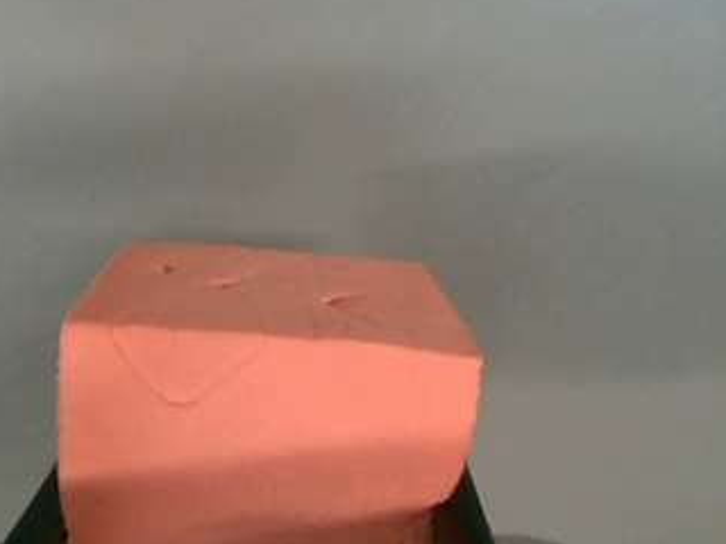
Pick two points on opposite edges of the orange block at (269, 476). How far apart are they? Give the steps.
Actual size ~ 5.9 cm
Endpoints: (60, 469), (455, 484)
Size in pixels = sqrt((455 - 60)**2 + (484 - 469)**2) = 395 px
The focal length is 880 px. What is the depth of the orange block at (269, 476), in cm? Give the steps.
Depth = focal length * actual size / size in pixels = 880 * 5.9 / 395 = 13.1 cm
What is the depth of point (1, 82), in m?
0.26
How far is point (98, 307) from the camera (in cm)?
12.8
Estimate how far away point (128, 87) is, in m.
0.26
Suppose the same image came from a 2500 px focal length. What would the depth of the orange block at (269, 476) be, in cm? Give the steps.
Depth = focal length * actual size / size in pixels = 2500 * 5.9 / 395 = 37.3 cm
